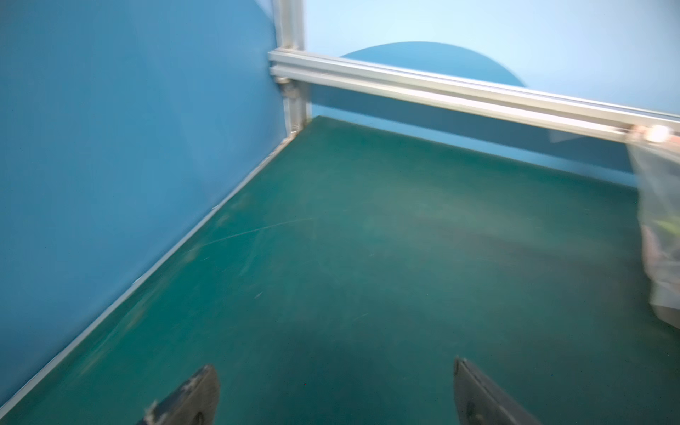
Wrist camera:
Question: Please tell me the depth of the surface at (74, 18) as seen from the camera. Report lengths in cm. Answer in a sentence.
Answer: Its depth is about 16.4 centimetres.

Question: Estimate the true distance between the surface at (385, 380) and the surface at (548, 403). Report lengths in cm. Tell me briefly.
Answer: Around 10.7 centimetres, point to point.

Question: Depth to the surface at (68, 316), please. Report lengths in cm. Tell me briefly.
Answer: Roughly 19.9 centimetres from the viewpoint.

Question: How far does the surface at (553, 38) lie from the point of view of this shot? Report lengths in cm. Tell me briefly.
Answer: 28.1 centimetres.

